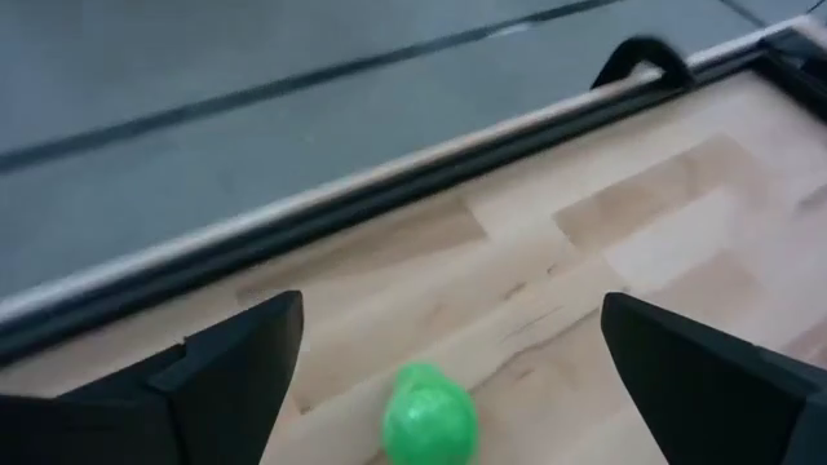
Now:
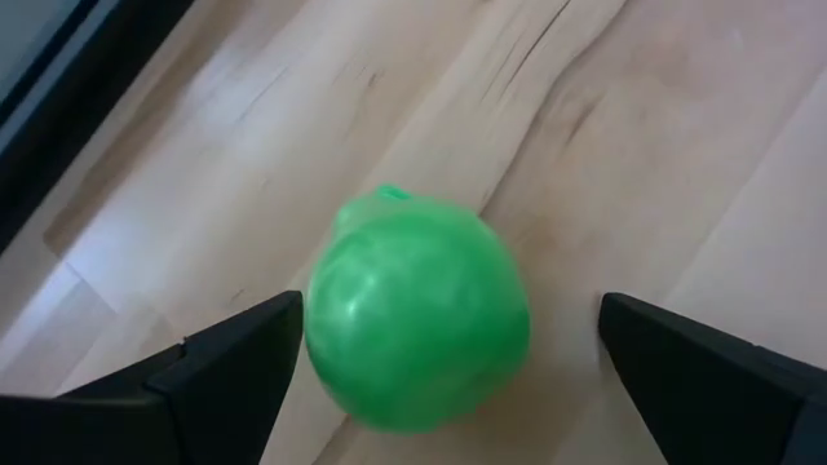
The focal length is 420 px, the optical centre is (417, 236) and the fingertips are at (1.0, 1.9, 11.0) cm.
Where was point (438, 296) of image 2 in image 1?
[448, 425]
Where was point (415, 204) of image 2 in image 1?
[446, 379]
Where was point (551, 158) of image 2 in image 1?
[506, 385]
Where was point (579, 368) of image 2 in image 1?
out of view
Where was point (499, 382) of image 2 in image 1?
out of view
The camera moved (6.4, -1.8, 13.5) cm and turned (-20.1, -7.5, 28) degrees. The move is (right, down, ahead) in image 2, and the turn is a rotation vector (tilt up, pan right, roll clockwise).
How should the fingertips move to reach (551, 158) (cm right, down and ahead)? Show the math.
Match in image 1: (506, 385)
Lens distortion: small, but the shift is too small to rely on once the turn is undone
Depth ≈ 12.4 cm
Right of the camera = (x − centre x) × depth ÷ focal length = (551 − 417) × 12.4 ÷ 420 = 4.0 cm
Down from the camera = (y − centre y) × depth ÷ focal length = (158 − 236) × 12.4 ÷ 420 = -2.3 cm
Offset = (right, down, depth) − fingertips = (4.0, -2.3, 12.4) − (1.0, 1.9, 11.0) = (3.0, -4.2, 1.4) cm
Is that point where the fingertips would close? no
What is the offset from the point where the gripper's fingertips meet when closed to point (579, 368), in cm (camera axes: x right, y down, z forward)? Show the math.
Match in image 1: out of view, so can't triangulate
Depth ≈ 11.4 cm
Right of the camera = (x − centre x) × depth ÷ focal length = (579 − 417) × 11.4 ÷ 420 = 4.4 cm
Down from the camera = (y − centre y) × depth ÷ focal length = (368 − 236) × 11.4 ÷ 420 = 3.6 cm
Offset = (right, down, depth) − fingertips = (4.4, 3.6, 11.4) − (1.0, 1.9, 11.0) = (3.4, 1.7, 0.4) cm
Is that point where the fingertips would close? maybe
